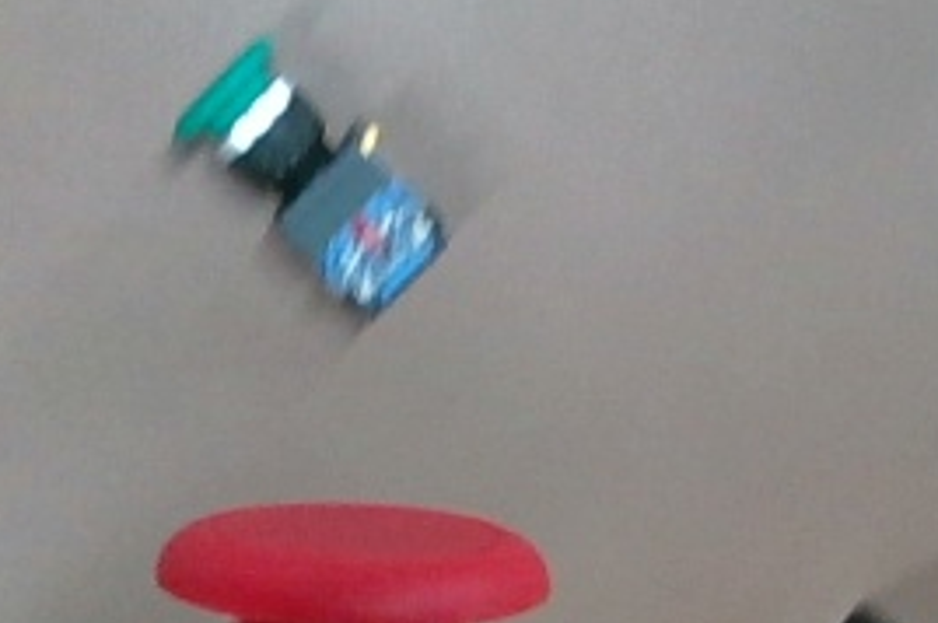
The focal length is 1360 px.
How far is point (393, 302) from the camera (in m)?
0.41
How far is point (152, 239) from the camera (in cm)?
40.1
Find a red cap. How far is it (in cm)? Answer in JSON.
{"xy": [348, 596], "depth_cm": 12.5}
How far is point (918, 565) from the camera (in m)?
0.46
